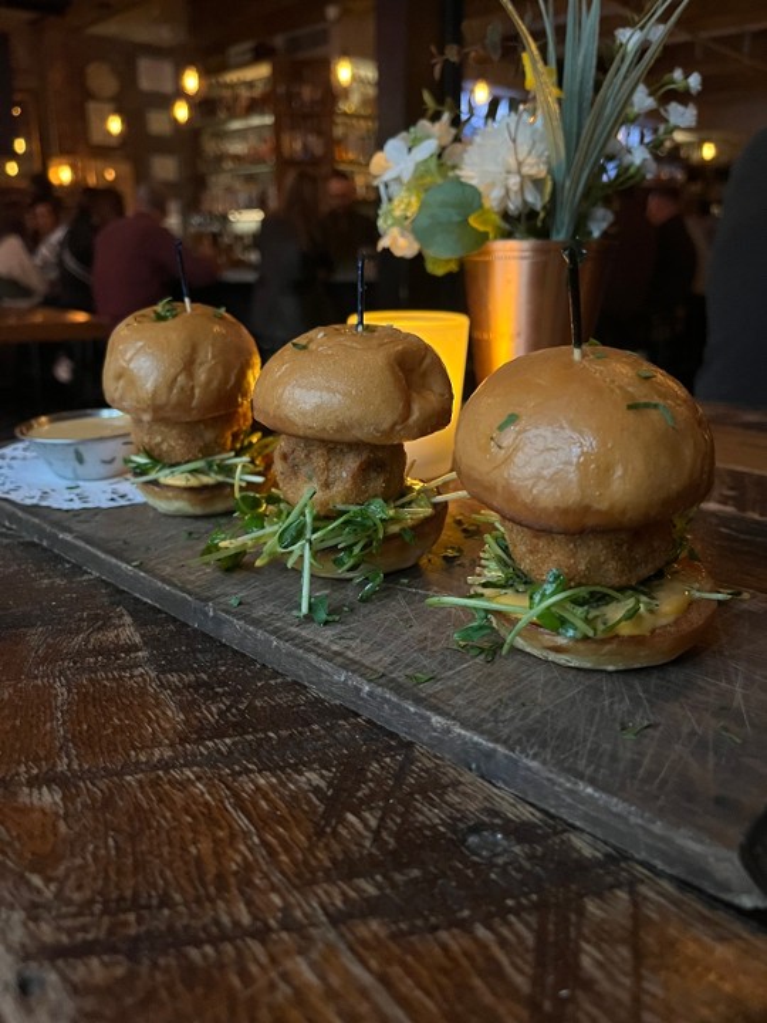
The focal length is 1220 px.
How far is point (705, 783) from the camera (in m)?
0.309
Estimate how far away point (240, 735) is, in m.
0.348
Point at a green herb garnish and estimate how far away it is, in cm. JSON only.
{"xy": [546, 600], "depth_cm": 35.6}
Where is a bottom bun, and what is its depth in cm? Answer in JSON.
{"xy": [618, 645], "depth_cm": 35.4}
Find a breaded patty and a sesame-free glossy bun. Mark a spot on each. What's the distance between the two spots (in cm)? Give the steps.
Breaded patty: pixel (593, 553), depth ≈ 36.0 cm
Sesame-free glossy bun: pixel (583, 442), depth ≈ 33.7 cm
Offset across the image ≈ 3.2 cm
Depth offset = 36.0 - 33.7 = 2.3 cm
Total distance = √(offset across the image² + depth offset²) = √(3.2² + 2.3²) = 3.9 cm
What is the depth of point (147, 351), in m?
0.479
